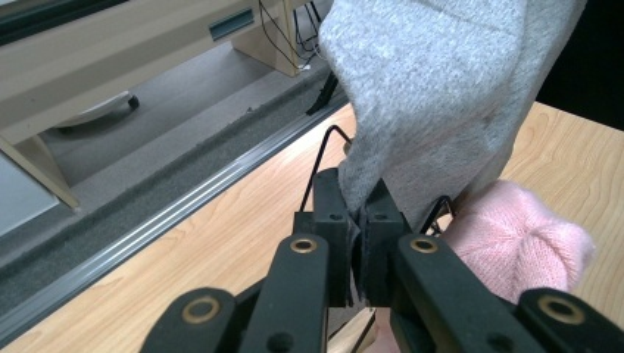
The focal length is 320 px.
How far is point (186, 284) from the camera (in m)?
0.345
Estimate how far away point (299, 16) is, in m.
2.022
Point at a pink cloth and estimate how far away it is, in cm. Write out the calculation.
Pixel: (526, 250)
Edge pixels: (462, 206), (573, 286)
Size in the image = sqrt((573 - 462)^2 + (286 - 206)^2) = 137 px
Physical size: about 6.1 cm
Depth = focal length * physical size / size in the image = 320 * 6.1 / 137 = 14.2 cm
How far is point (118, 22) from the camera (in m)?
1.037
